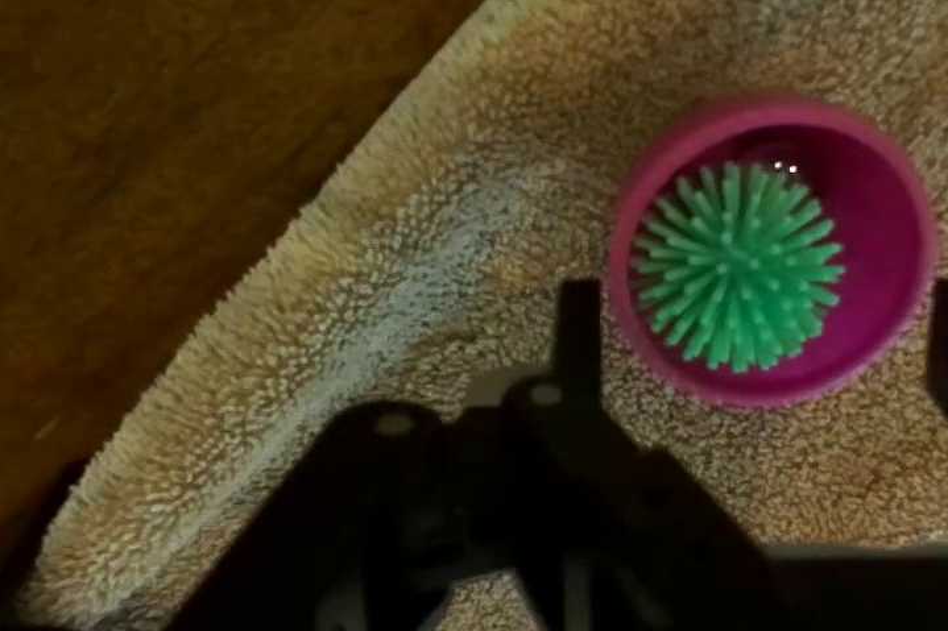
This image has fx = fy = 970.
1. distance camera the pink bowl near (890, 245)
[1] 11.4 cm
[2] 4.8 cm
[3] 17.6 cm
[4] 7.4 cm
3
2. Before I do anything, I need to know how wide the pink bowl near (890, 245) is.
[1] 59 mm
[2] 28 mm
1
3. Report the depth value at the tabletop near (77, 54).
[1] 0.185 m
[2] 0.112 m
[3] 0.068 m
1
